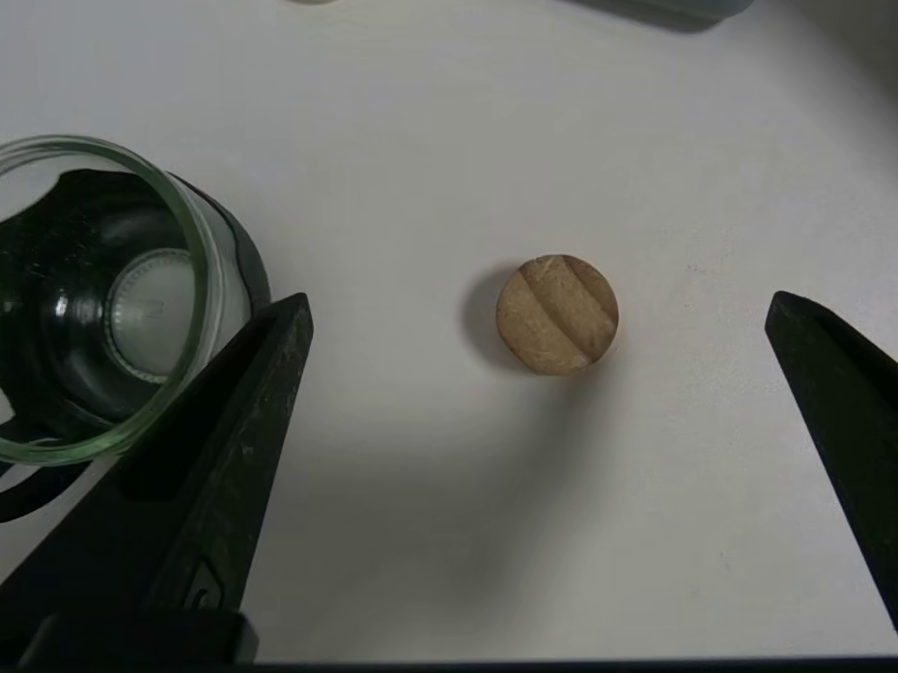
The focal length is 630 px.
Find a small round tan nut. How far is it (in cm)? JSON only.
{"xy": [558, 302], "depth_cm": 16.5}
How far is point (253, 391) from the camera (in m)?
0.090
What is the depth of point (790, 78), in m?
0.192
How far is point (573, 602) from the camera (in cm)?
18.5
